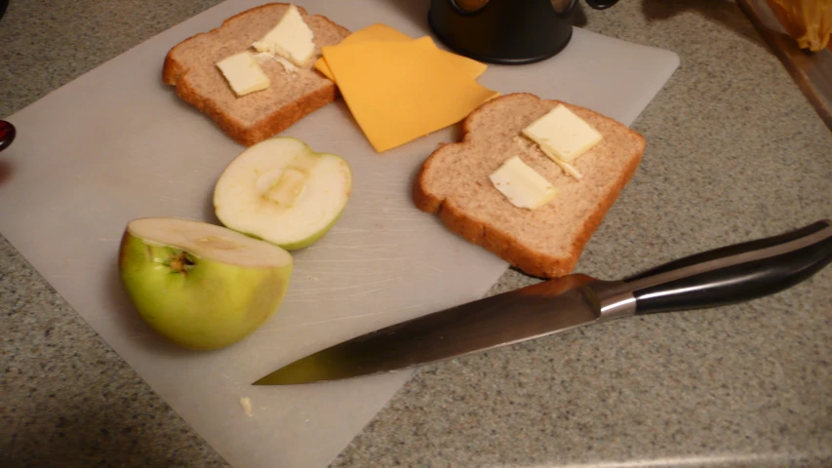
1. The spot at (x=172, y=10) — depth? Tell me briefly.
The spot at (x=172, y=10) lies at roughly 49.5 cm from the camera.
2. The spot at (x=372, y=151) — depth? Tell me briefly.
The spot at (x=372, y=151) lies at roughly 40.9 cm from the camera.
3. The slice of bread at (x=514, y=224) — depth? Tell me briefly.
The slice of bread at (x=514, y=224) lies at roughly 36.3 cm from the camera.
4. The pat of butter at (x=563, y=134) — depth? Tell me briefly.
The pat of butter at (x=563, y=134) lies at roughly 38.5 cm from the camera.
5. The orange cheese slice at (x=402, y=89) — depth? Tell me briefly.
The orange cheese slice at (x=402, y=89) lies at roughly 42.6 cm from the camera.
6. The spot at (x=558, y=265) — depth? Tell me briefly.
The spot at (x=558, y=265) lies at roughly 35.2 cm from the camera.
